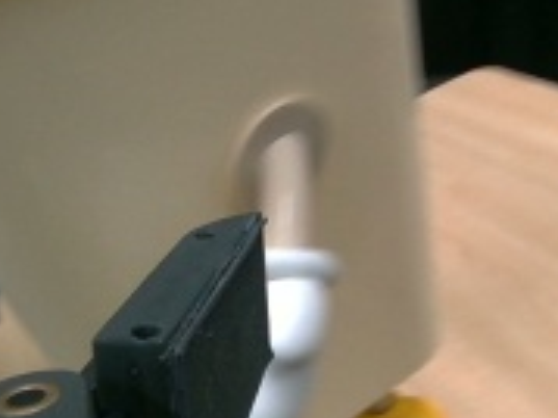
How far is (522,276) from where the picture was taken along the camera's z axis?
42.1cm

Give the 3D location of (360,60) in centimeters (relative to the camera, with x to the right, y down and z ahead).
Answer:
(2.7, -4.7, 21.6)

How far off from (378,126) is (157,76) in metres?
0.08

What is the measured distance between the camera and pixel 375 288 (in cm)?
26.6

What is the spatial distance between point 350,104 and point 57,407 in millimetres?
168

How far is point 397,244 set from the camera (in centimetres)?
26.0

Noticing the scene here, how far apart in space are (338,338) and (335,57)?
0.374 ft

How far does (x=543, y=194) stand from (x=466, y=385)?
0.637 ft

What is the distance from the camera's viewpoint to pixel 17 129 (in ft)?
0.59

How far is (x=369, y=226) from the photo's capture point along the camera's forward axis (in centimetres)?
24.9

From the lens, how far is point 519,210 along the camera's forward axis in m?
0.48

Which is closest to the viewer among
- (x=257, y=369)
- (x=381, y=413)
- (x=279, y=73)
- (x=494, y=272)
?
(x=257, y=369)

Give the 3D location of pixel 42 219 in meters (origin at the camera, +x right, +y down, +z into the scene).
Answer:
(-0.060, 0.003, 0.192)

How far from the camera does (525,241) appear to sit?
0.45m

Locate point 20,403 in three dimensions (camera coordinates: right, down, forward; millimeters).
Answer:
(-24, 19, 71)

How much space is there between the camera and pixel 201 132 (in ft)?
0.66

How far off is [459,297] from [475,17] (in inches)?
56.46

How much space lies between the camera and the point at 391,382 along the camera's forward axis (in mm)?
298

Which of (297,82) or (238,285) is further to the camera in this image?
(297,82)

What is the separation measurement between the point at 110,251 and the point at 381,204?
0.315 feet

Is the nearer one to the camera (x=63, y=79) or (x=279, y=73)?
(x=63, y=79)

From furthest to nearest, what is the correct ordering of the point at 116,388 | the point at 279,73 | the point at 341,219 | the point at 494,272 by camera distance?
the point at 494,272
the point at 341,219
the point at 279,73
the point at 116,388

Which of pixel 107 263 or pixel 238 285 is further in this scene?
pixel 107 263
